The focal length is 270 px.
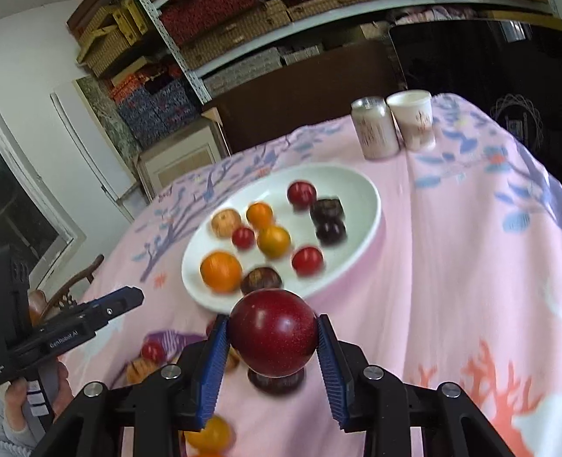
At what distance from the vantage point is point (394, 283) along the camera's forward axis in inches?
8.88

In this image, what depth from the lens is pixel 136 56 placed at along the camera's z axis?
4.008 ft

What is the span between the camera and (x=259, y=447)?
157 millimetres

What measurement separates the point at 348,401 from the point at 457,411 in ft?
0.106

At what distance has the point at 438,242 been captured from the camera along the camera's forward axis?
0.232 m

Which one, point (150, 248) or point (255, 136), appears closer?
point (150, 248)

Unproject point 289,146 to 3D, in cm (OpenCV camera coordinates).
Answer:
(1.8, -18.5, 58.1)

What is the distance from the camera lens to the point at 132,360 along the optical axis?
28.3 centimetres

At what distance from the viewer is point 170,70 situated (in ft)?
4.264

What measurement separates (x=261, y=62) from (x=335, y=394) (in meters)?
1.300

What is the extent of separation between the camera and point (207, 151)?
1.287m

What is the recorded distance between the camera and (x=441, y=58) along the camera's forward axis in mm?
730

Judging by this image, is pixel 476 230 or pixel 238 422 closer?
pixel 238 422

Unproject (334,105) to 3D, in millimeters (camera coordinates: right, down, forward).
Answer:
(234, -537, 1069)

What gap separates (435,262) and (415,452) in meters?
0.165

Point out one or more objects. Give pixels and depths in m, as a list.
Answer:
- dark red plum [272,336]: 0.099 m
- white plate [359,201]: 0.312 m

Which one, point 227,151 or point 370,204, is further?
point 227,151

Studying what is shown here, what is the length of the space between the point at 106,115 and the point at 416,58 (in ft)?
5.480
